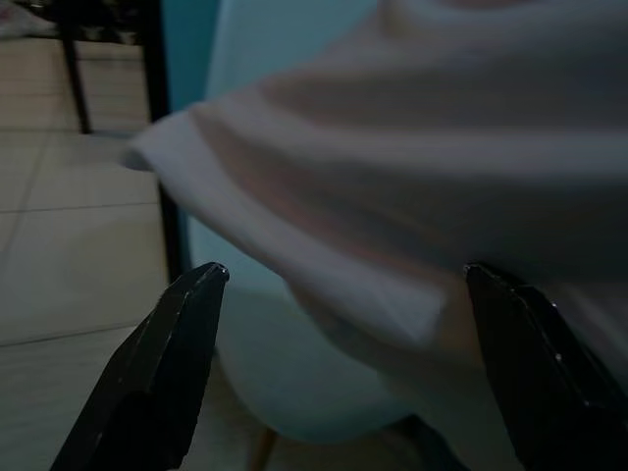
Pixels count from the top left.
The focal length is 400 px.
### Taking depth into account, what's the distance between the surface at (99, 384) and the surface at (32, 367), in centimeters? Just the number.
100

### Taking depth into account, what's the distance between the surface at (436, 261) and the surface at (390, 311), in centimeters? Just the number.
2

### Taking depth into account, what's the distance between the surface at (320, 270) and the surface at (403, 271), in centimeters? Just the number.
3

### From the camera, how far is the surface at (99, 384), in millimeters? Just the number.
70

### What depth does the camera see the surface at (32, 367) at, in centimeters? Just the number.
84

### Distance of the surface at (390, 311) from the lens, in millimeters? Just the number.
121

